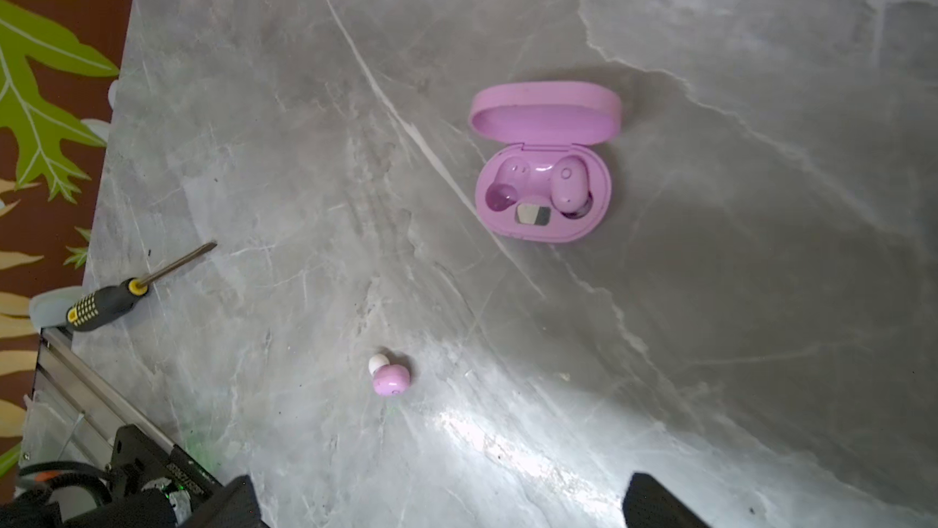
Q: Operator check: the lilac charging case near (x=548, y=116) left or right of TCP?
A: Right.
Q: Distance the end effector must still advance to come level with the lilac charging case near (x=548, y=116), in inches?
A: Approx. 4.0 inches.
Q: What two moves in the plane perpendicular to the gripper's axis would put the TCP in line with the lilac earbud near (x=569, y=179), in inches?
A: 2.3 inches to the right, 2.2 inches up.
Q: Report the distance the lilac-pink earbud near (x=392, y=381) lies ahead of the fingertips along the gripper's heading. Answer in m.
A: Approx. 0.096 meters.
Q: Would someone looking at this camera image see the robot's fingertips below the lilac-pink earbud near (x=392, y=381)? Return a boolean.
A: True.
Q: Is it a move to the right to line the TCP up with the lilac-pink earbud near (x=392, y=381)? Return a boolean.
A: False
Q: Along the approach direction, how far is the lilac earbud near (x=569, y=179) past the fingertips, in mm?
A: Approx. 94 millimeters.
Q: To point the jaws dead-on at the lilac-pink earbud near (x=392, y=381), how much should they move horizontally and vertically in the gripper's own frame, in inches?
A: 0.9 inches to the left, 1.8 inches down.
